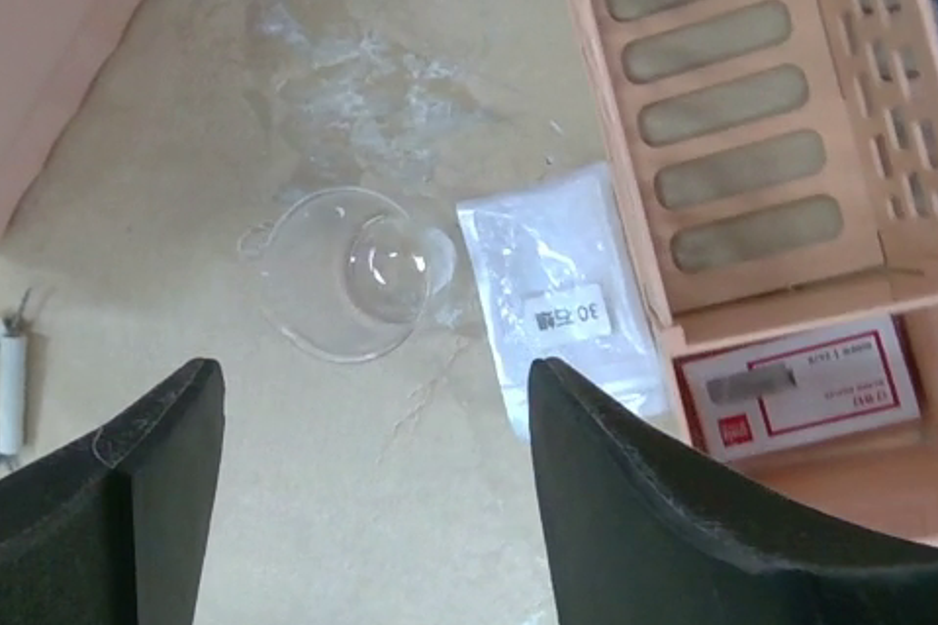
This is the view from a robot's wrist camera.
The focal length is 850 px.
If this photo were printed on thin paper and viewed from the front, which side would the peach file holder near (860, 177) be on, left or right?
right

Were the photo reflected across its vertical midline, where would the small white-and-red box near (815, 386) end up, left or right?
left

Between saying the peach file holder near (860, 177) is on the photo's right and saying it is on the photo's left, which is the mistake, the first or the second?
the second

